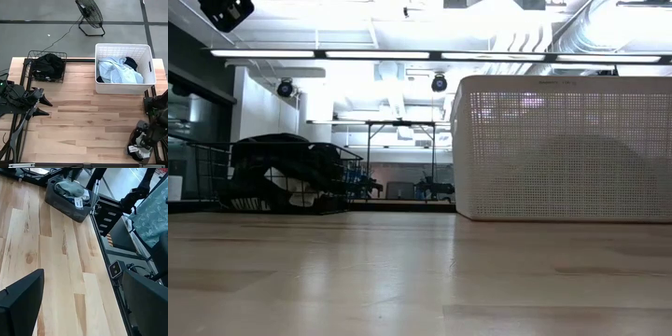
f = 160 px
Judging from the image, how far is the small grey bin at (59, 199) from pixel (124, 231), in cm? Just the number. 230
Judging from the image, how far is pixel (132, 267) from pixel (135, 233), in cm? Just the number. 115
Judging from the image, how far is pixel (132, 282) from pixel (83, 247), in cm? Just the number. 46
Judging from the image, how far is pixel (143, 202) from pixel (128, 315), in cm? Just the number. 279
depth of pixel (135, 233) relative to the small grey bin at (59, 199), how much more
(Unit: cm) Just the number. 224
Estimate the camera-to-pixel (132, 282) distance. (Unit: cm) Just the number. 9
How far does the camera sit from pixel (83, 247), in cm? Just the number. 55
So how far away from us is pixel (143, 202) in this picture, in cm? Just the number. 286
